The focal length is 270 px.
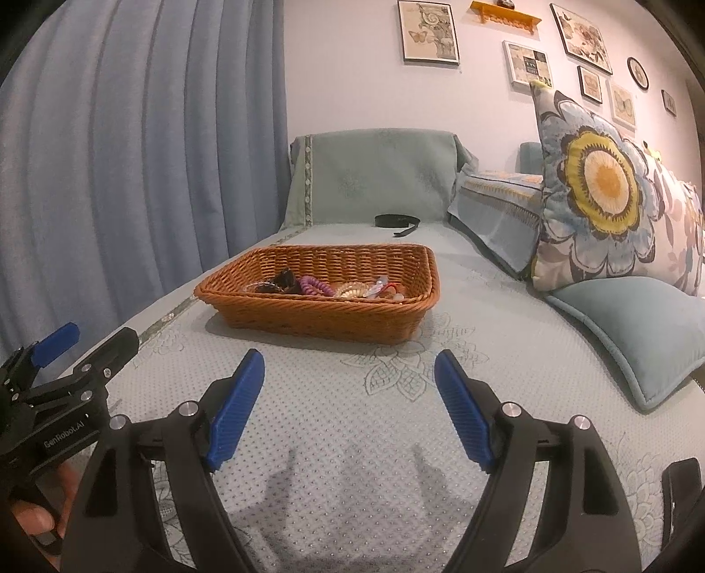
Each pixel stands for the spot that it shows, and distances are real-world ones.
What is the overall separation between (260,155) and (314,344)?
41.20 inches

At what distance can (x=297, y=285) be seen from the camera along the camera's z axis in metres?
0.33

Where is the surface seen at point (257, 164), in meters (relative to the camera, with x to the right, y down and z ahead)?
(-0.399, -0.521, 1.026)

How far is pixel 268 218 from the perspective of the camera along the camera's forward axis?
1.15 meters

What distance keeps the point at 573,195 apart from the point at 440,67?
49.03 inches

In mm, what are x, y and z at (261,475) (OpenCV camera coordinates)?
(-61, 128, 143)

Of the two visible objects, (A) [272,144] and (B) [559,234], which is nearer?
(B) [559,234]

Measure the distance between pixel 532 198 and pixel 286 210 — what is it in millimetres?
1024

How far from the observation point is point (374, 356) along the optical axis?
0.877 feet

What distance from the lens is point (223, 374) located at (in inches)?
9.65

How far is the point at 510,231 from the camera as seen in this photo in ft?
1.75

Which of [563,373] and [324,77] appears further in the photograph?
[324,77]

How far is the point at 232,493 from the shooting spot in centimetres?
12.8

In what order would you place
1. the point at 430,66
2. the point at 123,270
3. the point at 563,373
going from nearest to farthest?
the point at 563,373 < the point at 123,270 < the point at 430,66

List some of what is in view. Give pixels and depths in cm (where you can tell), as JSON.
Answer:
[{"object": "pale blue quilted sofa cover", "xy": [353, 423], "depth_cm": 18.8}, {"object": "blue curtain", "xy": [132, 154]}]

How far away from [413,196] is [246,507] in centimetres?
118.1

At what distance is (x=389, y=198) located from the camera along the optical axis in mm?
1136

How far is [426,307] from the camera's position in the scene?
0.23 meters
